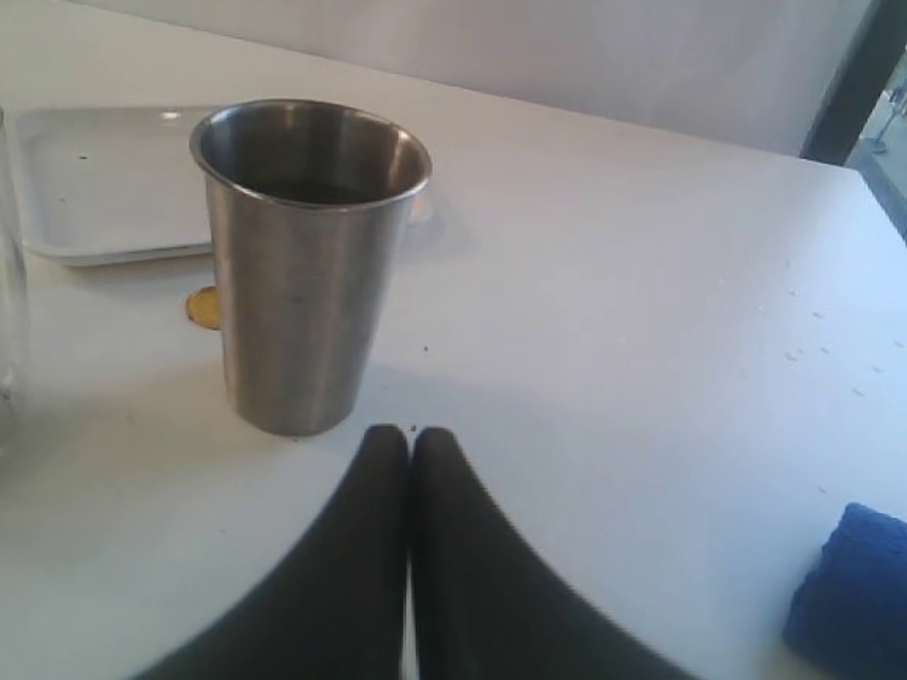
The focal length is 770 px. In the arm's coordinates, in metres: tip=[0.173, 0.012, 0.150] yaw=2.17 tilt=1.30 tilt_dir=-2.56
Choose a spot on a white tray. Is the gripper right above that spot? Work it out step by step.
White tray: at (90, 191)
Where the gripper would land: below the picture
Gap right in the picture ~ -0.177 m
Gap up in the picture ~ 0.355 m
Picture right, in the arm's axes = (cos(yaw), sin(yaw)) = (cos(2.17), sin(2.17)) = (-0.564, 0.826)
Picture up, in the arm's axes = (-sin(yaw), cos(yaw)) = (-0.826, -0.564)
Move = gap right * picture right + gap up * picture up = -0.177 * (-0.564, 0.826) + 0.355 * (-0.826, -0.564) = (-0.193, -0.346) m
Target = tip + move = (0.173, 0.012) + (-0.193, -0.346) = (-0.020, -0.334) m
Length of the move = sqrt((-0.193)**2 + (-0.346)**2) = 0.396 m
Lined up (within 0.02 m)? 0.396 >= 0.02, so no
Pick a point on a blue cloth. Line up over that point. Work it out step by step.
Blue cloth: at (852, 600)
Where the gripper would land: below the picture
Gap right in the picture ~ 0.174 m
Gap up in the picture ~ 0.082 m
Picture right, in the arm's axes = (cos(yaw), sin(yaw)) = (cos(2.17), sin(2.17)) = (-0.564, 0.826)
Picture up, in the arm's axes = (-sin(yaw), cos(yaw)) = (-0.826, -0.564)
Move = gap right * picture right + gap up * picture up = 0.174 * (-0.564, 0.826) + 0.082 * (-0.826, -0.564) = (-0.166, 0.097) m
Target = tip + move = (0.173, 0.012) + (-0.166, 0.097) = (0.007, 0.109) m
Length of the move = sqrt((-0.166)**2 + 0.097**2) = 0.192 m
Lined up already (within 0.02 m)? 0.192 >= 0.02, so no
